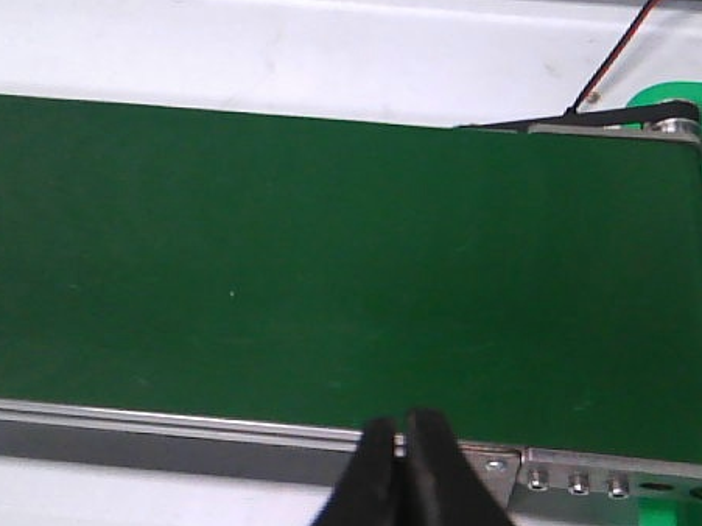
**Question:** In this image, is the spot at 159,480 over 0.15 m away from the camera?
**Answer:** Yep

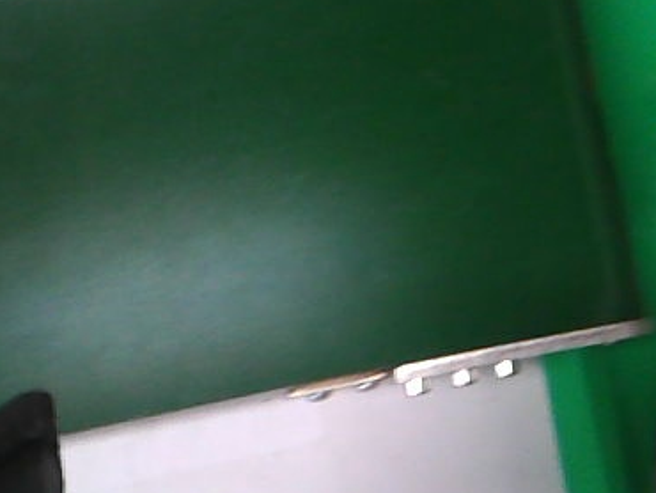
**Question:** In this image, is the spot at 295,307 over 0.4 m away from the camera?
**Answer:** Nope

